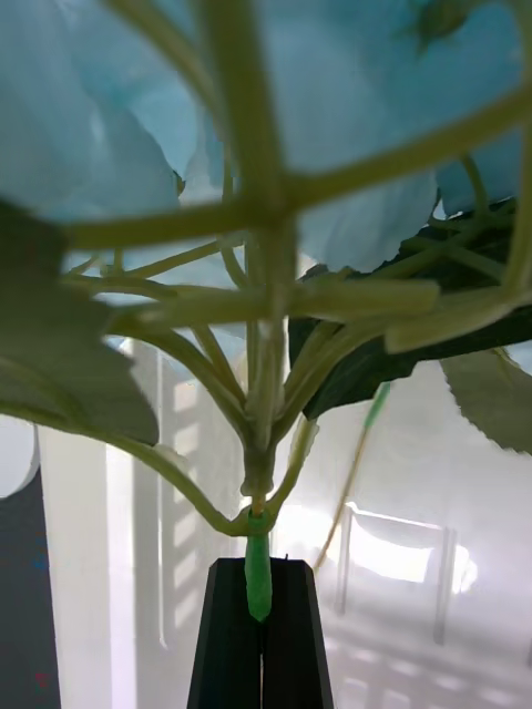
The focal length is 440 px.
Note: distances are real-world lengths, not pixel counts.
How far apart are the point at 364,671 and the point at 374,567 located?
0.068m

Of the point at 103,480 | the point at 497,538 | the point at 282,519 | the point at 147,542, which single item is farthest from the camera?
the point at 103,480

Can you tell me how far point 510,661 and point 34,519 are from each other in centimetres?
37.2

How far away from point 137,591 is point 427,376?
7.38 inches

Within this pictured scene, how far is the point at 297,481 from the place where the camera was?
0.274 meters

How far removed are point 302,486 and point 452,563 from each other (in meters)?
0.097

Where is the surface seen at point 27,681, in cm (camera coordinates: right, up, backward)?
(-23.4, -32.4, -42.6)

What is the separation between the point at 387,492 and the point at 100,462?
0.224 m

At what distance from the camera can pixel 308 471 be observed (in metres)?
0.275

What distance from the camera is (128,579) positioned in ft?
0.670

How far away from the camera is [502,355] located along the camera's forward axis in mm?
230

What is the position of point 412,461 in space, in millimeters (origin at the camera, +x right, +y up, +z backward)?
(87, -62, -253)

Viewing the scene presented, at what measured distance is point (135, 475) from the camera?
19.9 cm

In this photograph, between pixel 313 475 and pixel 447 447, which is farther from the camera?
pixel 313 475

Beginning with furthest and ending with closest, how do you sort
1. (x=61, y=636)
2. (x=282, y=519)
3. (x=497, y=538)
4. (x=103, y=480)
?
1. (x=61, y=636)
2. (x=103, y=480)
3. (x=282, y=519)
4. (x=497, y=538)

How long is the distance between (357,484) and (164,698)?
0.519 feet

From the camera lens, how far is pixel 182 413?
0.225m

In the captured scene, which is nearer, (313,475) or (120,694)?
(120,694)

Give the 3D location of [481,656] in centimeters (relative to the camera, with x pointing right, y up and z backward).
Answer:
(12.8, -17.7, -25.2)

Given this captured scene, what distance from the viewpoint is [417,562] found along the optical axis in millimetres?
259

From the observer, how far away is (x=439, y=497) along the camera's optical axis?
0.821ft

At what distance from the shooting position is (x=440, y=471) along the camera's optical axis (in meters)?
0.248

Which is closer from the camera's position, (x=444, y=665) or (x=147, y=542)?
(x=147, y=542)
